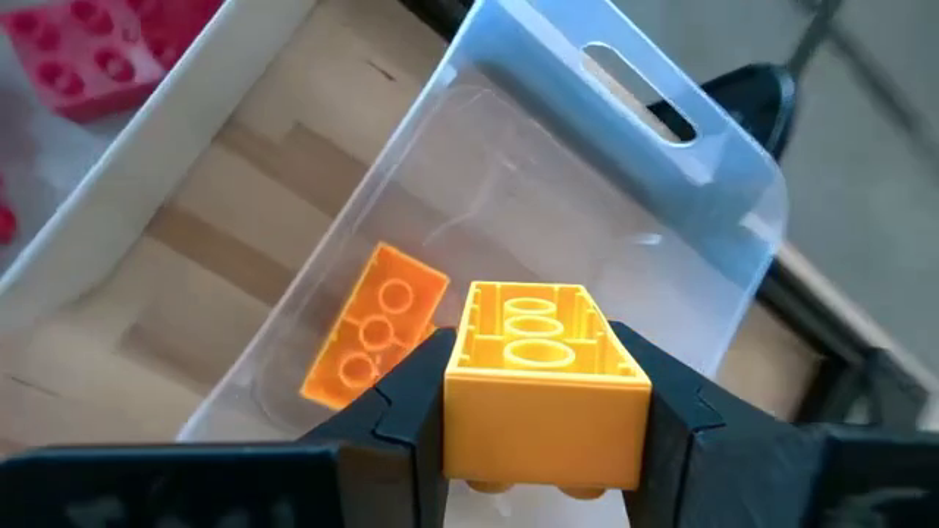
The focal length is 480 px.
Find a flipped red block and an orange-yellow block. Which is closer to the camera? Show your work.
Flipped red block: pixel (96, 72), depth ~ 15.7 cm
Orange-yellow block: pixel (546, 383), depth ~ 7.2 cm
Comparison: 7.2 < 15.7
Closer to the camera: orange-yellow block
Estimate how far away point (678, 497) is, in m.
0.063
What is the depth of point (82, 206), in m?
0.111
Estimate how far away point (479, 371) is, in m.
0.073
